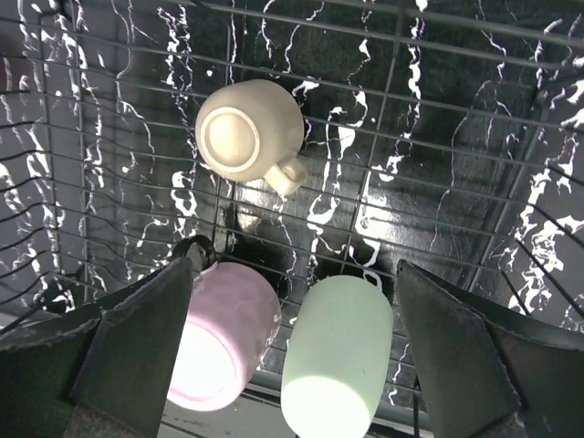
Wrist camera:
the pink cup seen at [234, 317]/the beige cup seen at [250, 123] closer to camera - The beige cup.
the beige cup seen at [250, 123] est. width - 7 centimetres.
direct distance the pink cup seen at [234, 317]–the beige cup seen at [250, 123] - 13 centimetres.
